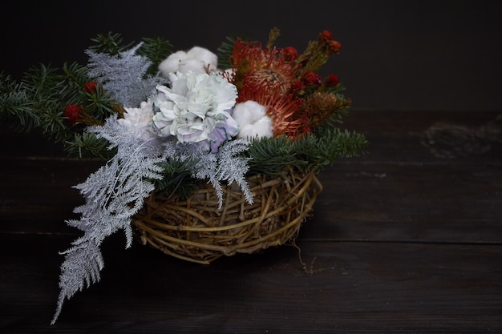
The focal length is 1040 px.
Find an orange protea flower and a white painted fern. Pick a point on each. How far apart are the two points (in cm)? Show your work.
Orange protea flower: at (269, 83), depth ~ 99.1 cm
White painted fern: at (132, 191), depth ~ 90.0 cm
Difference across the image ~ 15.6 cm
Depth difference = 99.1 - 90.0 = 9.1 cm
Total distance = sqrt(difference across the image**2 + depth difference**2) = sqrt(15.6**2 + 9.1**2) = 18.1 cm
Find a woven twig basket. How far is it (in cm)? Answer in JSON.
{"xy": [230, 221], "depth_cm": 96.6}
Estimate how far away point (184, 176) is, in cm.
92.2
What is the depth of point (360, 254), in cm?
101.8
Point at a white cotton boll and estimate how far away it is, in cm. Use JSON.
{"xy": [253, 120], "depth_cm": 95.4}
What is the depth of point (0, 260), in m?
0.99
